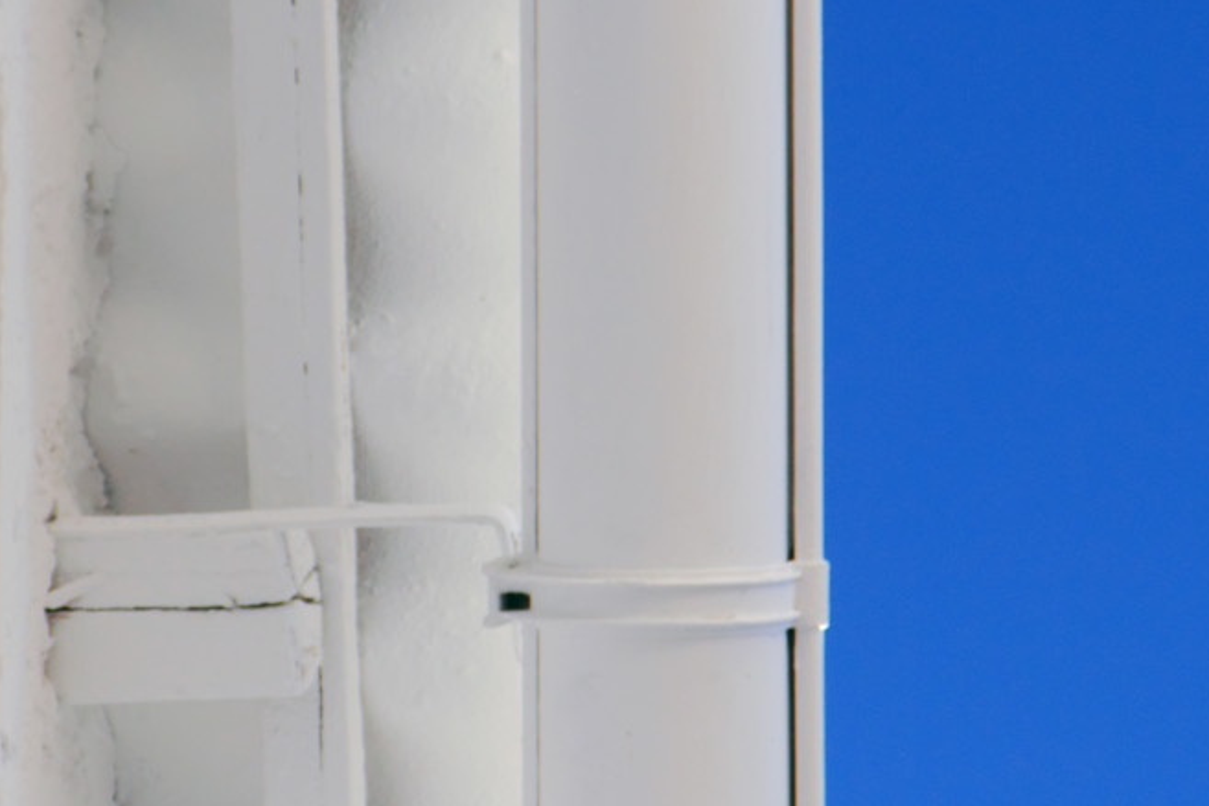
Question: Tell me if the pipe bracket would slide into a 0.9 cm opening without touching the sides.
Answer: Nope

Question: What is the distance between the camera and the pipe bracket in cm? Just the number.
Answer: 103.6

